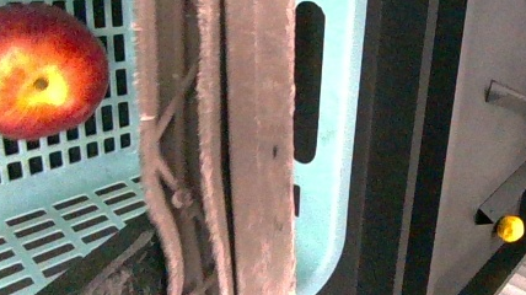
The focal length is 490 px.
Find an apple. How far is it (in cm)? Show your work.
Pixel: (28, 69)
Edge pixels: (11, 4), (47, 135)
Apparent size = √((47 − 11)² + (135 − 4)²) = 136 px
Real size ≈ 7.4 cm
Depth = focal length × real size ÷ apparent size = 490 × 7.4 ÷ 136 = 26.7 cm
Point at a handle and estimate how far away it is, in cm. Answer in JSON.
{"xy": [246, 118], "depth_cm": 8.4}
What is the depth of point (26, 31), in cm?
25.9
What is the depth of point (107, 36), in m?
0.36
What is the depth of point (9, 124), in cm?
26.0
